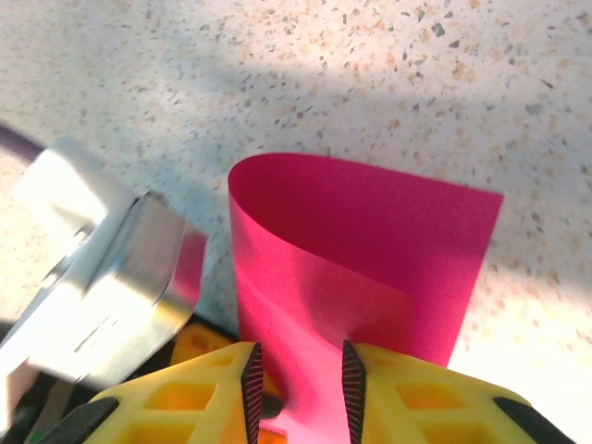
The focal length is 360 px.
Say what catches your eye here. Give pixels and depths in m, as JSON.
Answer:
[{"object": "paper", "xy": [369, 232], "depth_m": 0.135}]

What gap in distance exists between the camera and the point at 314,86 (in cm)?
14.6

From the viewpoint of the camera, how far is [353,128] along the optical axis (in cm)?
13.9

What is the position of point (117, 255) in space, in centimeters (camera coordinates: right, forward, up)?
(-4.3, 8.7, -0.7)

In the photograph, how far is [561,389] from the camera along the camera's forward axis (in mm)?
114

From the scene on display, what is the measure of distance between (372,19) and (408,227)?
0.250 ft

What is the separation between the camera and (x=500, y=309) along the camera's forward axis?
120 mm

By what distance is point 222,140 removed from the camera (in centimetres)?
17.6

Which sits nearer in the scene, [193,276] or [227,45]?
[193,276]

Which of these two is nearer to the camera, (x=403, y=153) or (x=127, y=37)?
(x=403, y=153)

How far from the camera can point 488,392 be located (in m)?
0.06

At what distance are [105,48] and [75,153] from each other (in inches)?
5.67

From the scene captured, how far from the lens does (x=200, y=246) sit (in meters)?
0.11

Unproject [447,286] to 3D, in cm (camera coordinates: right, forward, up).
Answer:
(5.2, 12.4, -2.1)

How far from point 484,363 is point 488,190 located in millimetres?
60

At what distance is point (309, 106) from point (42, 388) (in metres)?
0.14

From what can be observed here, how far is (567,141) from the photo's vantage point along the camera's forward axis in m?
0.10
